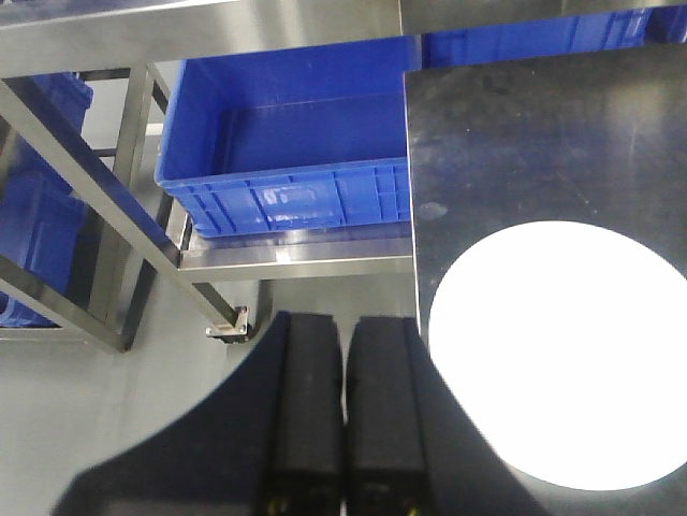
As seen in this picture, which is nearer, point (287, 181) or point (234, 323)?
point (287, 181)

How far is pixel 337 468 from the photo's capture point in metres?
0.076

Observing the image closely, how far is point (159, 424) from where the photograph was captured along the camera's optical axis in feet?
4.225

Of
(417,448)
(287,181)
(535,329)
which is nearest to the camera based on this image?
(417,448)

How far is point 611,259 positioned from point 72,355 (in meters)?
1.418

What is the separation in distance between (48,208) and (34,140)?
657mm

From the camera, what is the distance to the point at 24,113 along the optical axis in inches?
23.55

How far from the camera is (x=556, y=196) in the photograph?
431mm

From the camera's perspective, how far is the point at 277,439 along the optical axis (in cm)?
7.8

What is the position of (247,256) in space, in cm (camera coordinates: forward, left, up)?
(93.7, 15.0, -4.3)

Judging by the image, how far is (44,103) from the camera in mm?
619

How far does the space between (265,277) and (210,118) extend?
0.341 meters

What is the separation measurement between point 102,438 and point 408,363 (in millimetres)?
1419

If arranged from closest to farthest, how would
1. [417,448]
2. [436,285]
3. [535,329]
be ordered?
[417,448] < [535,329] < [436,285]

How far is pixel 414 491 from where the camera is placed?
72 millimetres

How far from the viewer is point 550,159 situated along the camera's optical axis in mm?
450

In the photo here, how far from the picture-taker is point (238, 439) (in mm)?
72

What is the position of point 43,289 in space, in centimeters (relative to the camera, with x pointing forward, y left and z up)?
(106.0, 57.2, -11.5)

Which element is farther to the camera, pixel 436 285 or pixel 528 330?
pixel 436 285

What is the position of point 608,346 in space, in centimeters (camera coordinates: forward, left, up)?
(36.1, -18.7, -7.8)

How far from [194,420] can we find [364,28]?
1.534 ft

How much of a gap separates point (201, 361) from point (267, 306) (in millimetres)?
221
